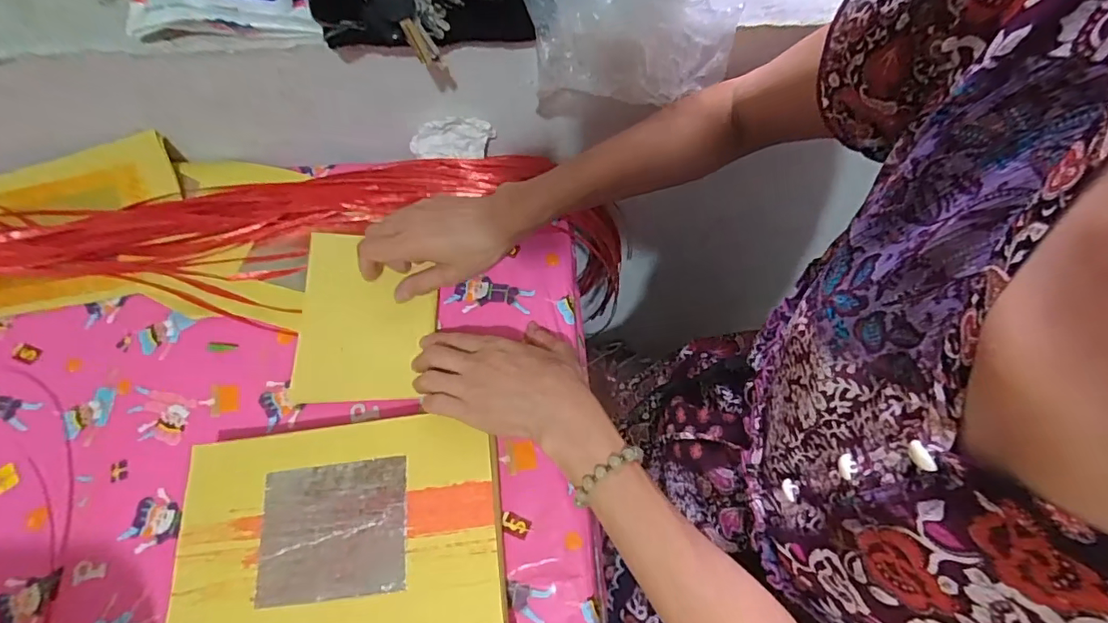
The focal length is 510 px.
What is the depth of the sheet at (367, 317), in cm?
45.5
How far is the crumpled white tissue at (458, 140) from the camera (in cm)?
50.7
